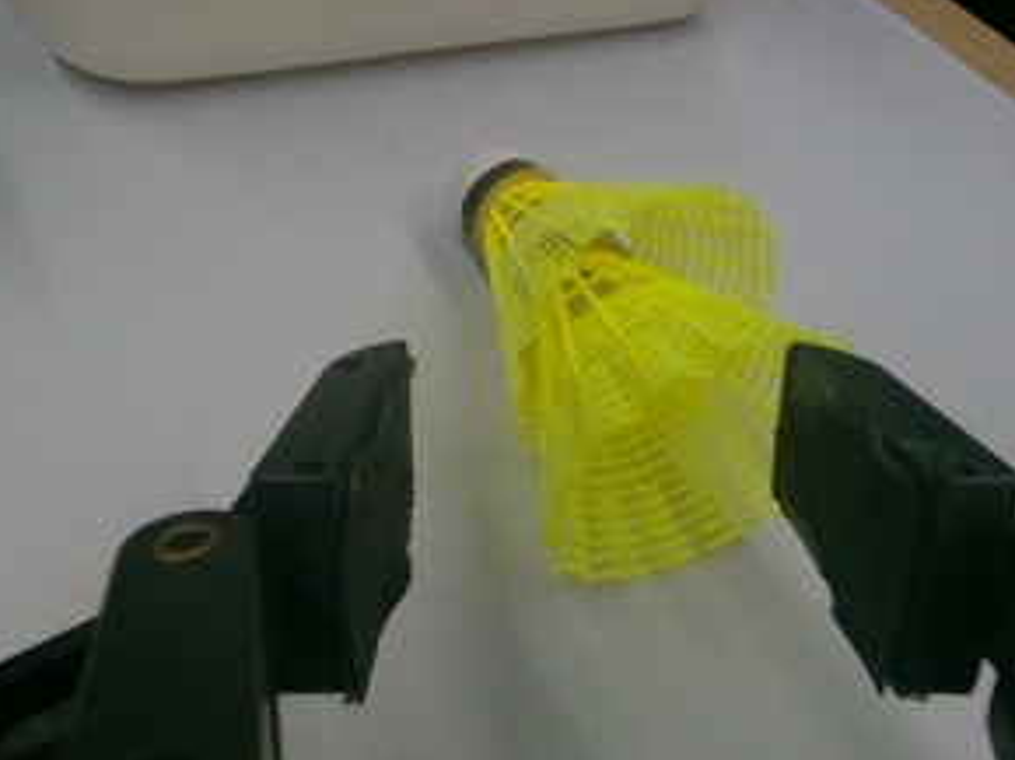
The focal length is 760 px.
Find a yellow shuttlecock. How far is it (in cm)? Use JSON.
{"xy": [628, 264], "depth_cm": 14.4}
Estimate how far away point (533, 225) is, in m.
0.151
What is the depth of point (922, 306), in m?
0.224
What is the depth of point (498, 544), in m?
0.154
